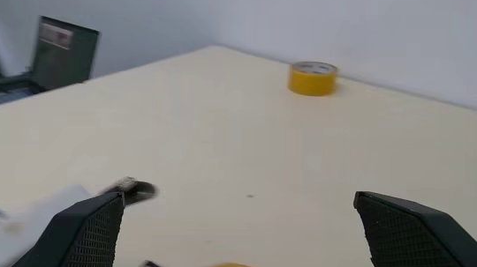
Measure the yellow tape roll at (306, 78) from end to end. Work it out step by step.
Real size ~ 7.3 cm
Opposite edges: (290, 78), (335, 78)
Size in the image = 335 - 290 = 45 px
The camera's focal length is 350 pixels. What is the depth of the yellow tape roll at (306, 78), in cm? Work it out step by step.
Distance from the camera = focal length * real size / size in the image = 350 * 7.3 / 45 = 56.8 cm
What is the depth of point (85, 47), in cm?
80.7
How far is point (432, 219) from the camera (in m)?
0.075
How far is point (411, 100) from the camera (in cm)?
56.5
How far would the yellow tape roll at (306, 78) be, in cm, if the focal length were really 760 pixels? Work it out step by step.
Distance from the camera = focal length * real size / size in the image = 760 * 7.3 / 45 = 123.3 cm
